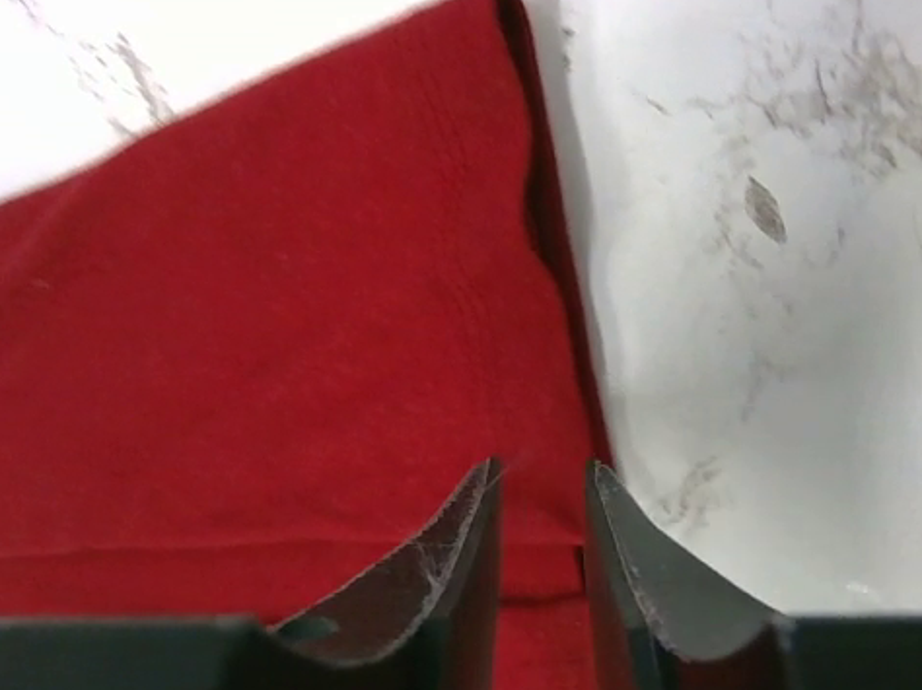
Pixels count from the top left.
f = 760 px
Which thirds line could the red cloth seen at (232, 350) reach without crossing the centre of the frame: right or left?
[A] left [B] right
A
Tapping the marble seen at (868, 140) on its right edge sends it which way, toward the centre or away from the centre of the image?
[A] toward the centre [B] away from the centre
A
